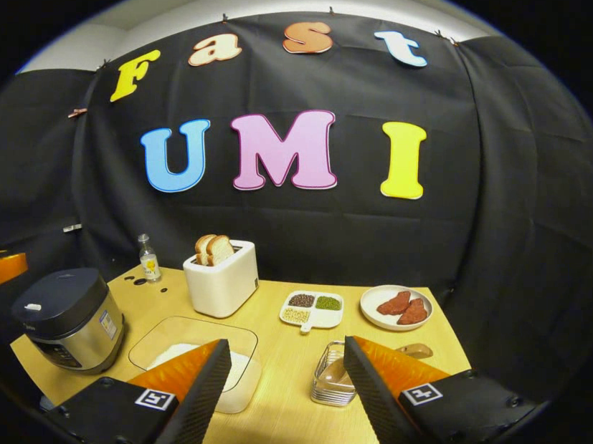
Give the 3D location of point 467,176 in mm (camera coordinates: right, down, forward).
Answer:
(699, -230, 739)

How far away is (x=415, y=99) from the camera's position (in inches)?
27.51

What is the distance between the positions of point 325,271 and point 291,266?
0.129 metres

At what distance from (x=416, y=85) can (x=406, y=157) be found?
1.288ft

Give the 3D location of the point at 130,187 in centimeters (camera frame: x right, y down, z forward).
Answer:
(-71.6, -19.1, 80.4)

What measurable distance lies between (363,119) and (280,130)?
11.69 inches

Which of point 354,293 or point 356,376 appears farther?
point 354,293

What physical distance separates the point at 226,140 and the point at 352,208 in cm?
51.9

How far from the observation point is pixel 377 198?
77.2 centimetres

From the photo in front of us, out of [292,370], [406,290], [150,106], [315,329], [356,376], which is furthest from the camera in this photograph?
[150,106]

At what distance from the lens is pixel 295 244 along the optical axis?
2.656 feet

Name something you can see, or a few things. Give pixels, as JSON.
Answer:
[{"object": "wire chopstick holder", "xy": [331, 384]}, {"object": "dark-lidded silver rice cooker", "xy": [69, 329]}, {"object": "wooden spoon", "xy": [408, 351]}]

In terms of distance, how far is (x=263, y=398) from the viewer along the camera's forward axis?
0.275 m

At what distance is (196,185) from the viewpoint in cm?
78.7

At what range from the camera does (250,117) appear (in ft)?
2.373

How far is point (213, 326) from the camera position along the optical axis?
14.76 inches

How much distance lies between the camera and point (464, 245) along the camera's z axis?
78.7 centimetres

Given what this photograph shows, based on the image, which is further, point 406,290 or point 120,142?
point 120,142
